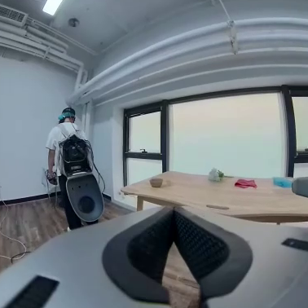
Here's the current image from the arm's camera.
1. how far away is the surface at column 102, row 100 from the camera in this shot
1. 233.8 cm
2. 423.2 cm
1
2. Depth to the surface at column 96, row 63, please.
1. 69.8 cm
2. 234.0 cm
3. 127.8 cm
2
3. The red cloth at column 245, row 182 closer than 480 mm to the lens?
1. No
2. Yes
1
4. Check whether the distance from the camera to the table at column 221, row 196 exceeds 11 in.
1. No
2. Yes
2
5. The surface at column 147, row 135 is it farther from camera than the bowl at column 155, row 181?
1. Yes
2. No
1
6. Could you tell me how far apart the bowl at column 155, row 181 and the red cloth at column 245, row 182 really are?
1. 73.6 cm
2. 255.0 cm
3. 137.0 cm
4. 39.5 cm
1
